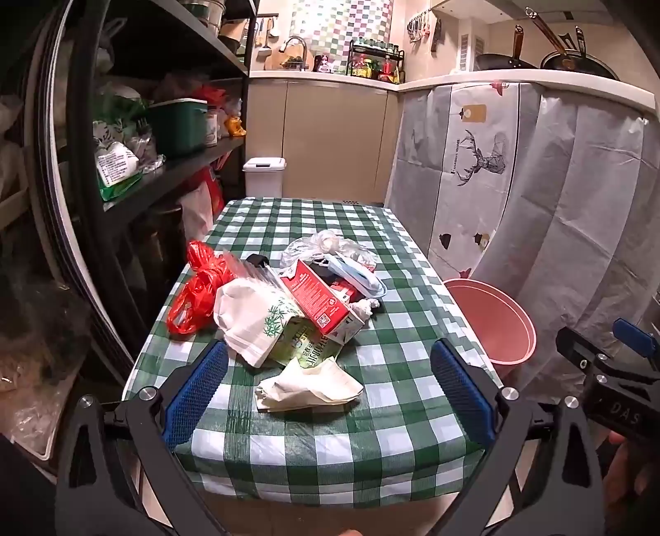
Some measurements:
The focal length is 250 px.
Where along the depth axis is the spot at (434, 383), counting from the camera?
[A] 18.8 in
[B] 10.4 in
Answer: [B]
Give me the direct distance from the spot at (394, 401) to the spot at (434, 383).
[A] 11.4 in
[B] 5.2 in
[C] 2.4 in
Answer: [C]
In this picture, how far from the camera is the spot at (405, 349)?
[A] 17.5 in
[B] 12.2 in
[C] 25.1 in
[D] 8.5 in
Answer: [B]
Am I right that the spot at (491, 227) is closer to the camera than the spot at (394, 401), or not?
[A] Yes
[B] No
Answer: [B]
